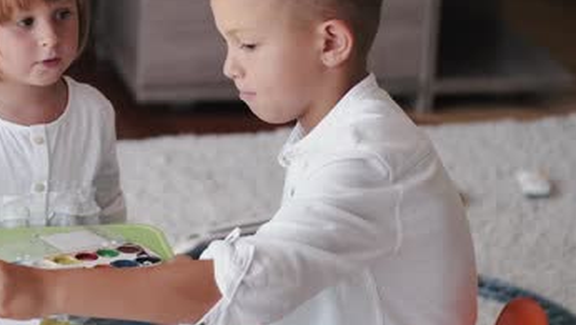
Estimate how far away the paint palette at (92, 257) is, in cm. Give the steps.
Opposite edges: (43, 258), (162, 258)
Physical size ≈ 13.0 cm
Size in pixels = 162 - 43 = 119 px
Focal length ≈ 2230 px
Depth = focal length · physical size / size in pixels = 2230 · 13.0 / 119 = 243.6 cm
